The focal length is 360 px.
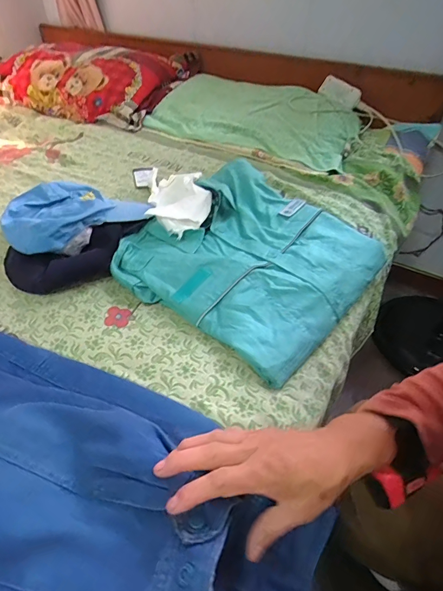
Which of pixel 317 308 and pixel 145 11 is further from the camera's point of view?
pixel 145 11

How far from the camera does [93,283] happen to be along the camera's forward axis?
58.6 cm

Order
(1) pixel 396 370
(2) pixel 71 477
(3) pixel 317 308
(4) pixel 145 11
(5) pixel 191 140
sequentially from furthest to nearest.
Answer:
(4) pixel 145 11 → (1) pixel 396 370 → (5) pixel 191 140 → (3) pixel 317 308 → (2) pixel 71 477

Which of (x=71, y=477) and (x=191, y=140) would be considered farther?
(x=191, y=140)

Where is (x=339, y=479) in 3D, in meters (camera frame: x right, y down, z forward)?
(0.099, 0.154, 0.304)

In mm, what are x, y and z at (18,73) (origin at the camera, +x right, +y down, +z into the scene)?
(-673, -735, 1202)

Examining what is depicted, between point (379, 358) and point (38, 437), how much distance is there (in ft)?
3.43

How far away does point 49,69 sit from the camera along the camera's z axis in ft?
3.81

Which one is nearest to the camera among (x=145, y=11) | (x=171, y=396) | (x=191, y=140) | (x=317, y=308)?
(x=171, y=396)

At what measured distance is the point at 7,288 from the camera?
1.860ft

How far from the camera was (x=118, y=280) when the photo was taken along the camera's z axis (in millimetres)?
574

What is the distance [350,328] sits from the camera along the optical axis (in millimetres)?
570

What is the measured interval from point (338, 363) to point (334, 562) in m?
0.49

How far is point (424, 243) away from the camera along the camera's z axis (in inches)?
53.18

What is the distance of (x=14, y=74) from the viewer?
120.9cm

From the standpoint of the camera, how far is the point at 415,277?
141.5 cm

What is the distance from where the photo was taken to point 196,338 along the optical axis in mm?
512

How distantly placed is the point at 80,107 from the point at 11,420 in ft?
3.49

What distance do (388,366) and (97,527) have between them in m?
1.03

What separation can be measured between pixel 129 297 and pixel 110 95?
0.80 m

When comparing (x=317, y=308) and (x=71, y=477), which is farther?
(x=317, y=308)

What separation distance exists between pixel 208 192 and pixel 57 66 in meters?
0.90

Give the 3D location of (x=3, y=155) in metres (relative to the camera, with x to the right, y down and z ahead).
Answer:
(-0.555, -0.355, 0.922)
